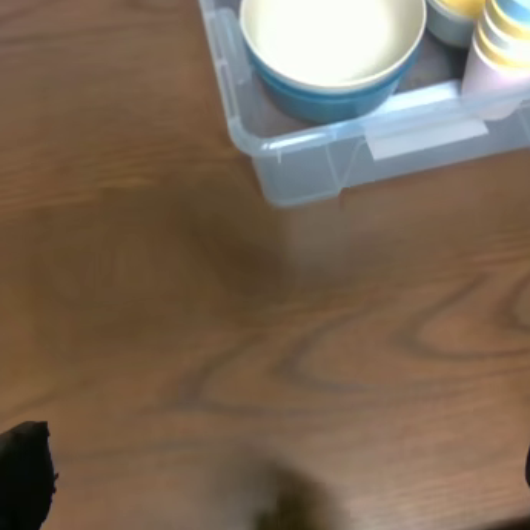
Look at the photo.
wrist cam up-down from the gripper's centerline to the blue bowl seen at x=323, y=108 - 0.3cm up
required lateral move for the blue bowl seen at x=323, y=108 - right
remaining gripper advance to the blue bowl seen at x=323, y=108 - 40.1cm
